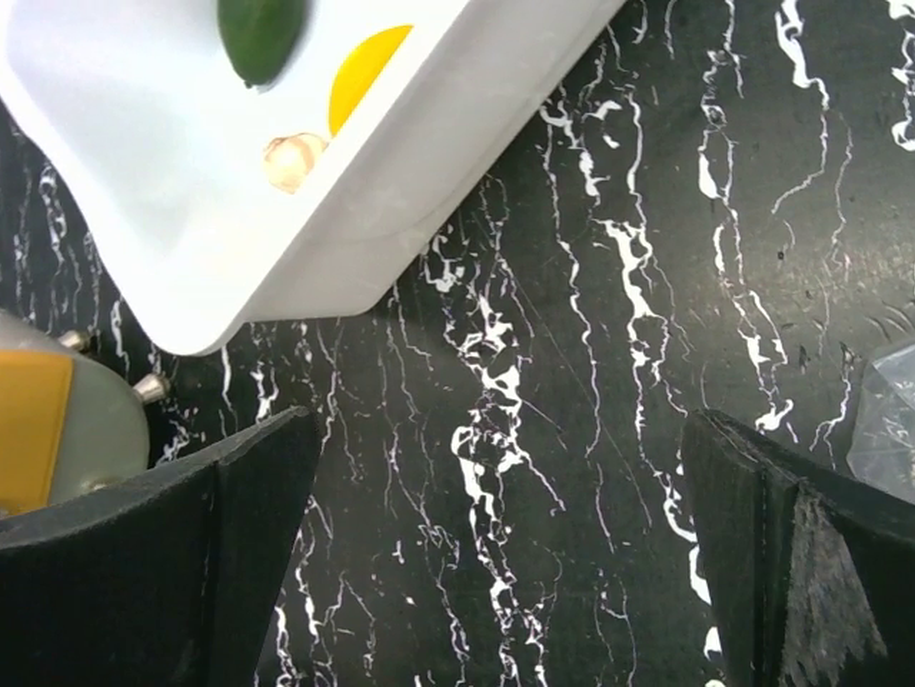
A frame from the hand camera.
Determine the left-right offset of the avocado from the fingertips. Answer in a sentence. Taken left-right from the claw, the avocado is located 185 mm left.
how far ahead of the gripper tips is the avocado along its axis
Answer in a sentence. The fingertips would draw level with the avocado after a forward move of 383 mm.
